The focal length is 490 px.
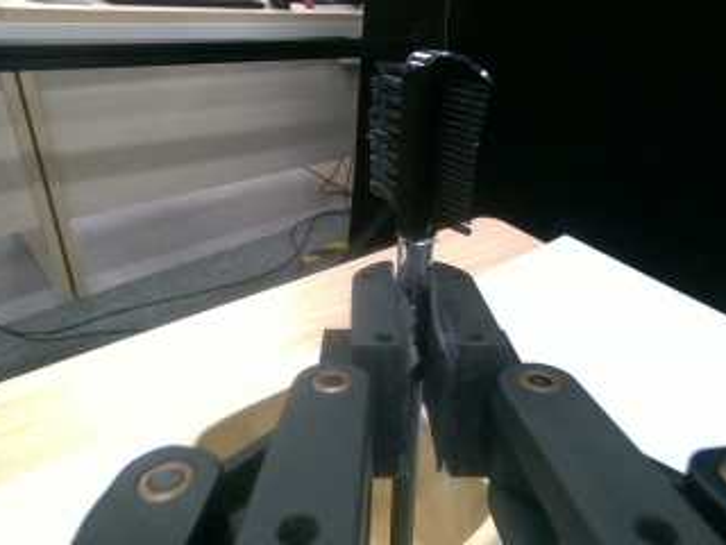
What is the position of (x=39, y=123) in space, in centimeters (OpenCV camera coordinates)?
(-73.3, -33.7, 109.8)

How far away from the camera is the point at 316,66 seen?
155.3 cm

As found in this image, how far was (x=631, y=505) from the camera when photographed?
5.0 cm

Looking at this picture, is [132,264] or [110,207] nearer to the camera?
[110,207]

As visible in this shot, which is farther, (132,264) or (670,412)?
(132,264)

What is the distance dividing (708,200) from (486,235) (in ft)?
2.111

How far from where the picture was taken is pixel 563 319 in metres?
0.414

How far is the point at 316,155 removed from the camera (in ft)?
5.674

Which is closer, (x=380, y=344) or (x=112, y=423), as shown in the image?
(x=380, y=344)

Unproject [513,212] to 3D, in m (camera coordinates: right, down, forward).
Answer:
(0.397, -0.159, 1.298)

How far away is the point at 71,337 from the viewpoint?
4.167ft

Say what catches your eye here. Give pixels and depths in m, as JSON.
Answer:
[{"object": "black brush", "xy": [427, 139], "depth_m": 0.089}]

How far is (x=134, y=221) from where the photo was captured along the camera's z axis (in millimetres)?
1578

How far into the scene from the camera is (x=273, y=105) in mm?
1510

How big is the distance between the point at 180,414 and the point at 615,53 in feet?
3.499

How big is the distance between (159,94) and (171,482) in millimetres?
1391

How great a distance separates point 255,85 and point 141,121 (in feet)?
1.141

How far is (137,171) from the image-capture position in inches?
51.59
